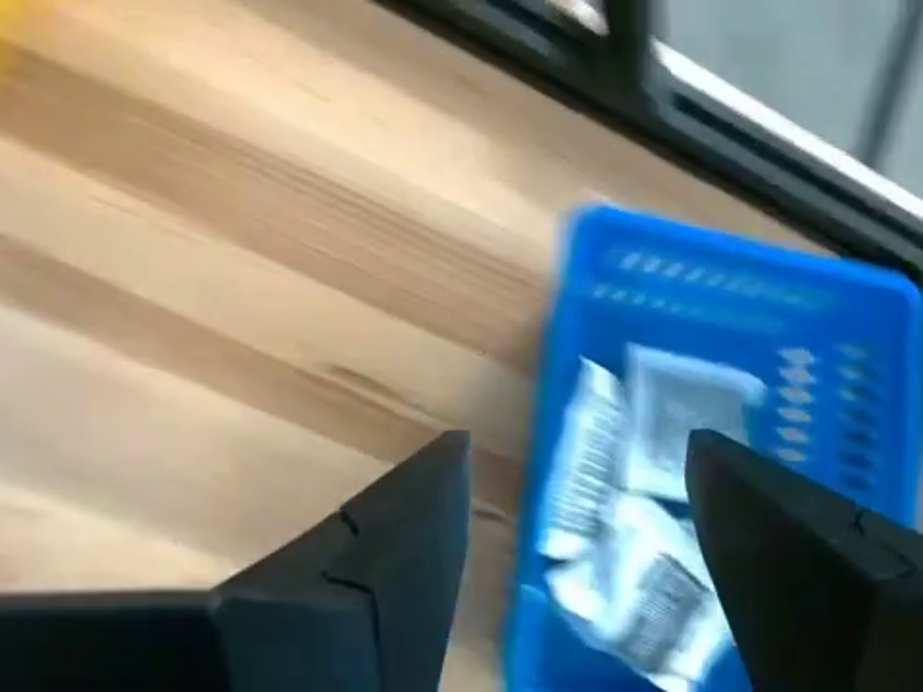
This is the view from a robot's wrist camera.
Does the thin white packet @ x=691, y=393 show up to the left of the hand in the frame? True or false?

False

From the camera's viewpoint, is the gripper to the left of the blue bin @ x=702, y=295? True or false?

True

